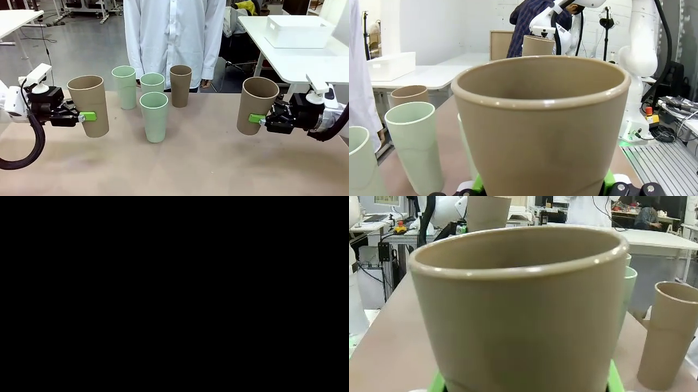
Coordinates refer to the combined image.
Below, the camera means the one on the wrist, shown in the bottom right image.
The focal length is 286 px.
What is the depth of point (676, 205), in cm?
651.4
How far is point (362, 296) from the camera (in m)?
2.376
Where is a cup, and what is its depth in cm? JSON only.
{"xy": [519, 333], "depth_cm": 7.0}
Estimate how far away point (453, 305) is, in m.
0.071
